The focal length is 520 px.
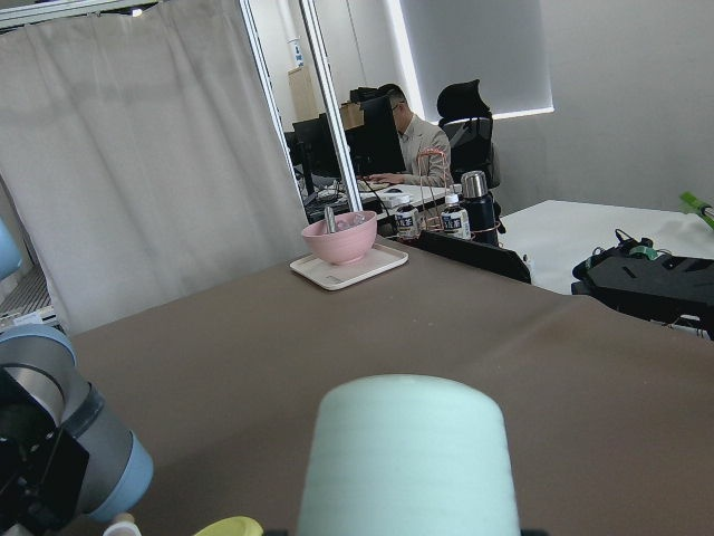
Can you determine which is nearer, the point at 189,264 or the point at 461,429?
the point at 461,429

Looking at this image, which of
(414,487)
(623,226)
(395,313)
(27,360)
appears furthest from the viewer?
(623,226)

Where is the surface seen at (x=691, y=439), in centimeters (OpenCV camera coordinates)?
(31.9, 16.6, 49.3)

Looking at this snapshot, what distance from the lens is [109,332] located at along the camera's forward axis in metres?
1.244

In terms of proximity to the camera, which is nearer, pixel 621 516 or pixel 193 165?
pixel 621 516

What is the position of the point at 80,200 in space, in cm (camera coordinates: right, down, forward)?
(-95.6, -22.7, 177.6)

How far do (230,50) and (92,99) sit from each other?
0.508 meters

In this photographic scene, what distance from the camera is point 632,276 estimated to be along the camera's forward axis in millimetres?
807

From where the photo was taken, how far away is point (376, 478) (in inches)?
4.91

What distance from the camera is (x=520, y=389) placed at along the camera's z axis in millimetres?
635

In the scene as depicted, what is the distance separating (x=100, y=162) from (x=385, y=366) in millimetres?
1467

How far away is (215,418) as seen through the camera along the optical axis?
0.746 m

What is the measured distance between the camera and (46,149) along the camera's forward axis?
1717 millimetres

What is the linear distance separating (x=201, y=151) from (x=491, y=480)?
1.932 m

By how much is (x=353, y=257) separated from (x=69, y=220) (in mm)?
1103

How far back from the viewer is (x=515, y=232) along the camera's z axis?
1.552 metres

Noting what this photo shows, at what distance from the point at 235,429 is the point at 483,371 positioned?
34.5 cm

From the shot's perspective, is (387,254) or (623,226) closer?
(387,254)

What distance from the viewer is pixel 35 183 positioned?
172.0 centimetres

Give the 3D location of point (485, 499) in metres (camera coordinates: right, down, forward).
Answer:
(0.029, 0.053, 0.118)

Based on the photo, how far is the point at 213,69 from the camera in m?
1.868

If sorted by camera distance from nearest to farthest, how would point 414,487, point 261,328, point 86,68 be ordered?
point 414,487, point 261,328, point 86,68

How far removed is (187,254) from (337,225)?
79.8 cm
